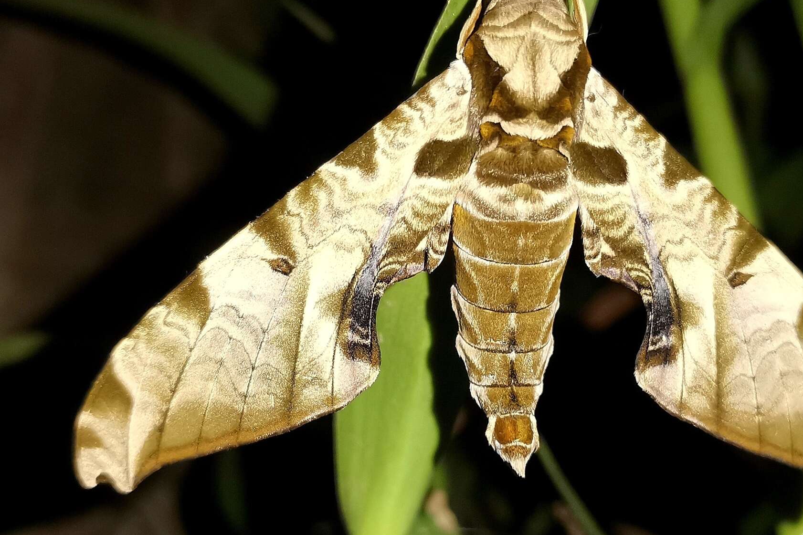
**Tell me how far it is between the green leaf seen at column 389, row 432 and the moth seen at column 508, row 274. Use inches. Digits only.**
0.8

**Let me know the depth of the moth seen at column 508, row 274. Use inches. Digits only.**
4.4

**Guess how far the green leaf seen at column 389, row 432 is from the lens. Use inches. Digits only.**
4.1

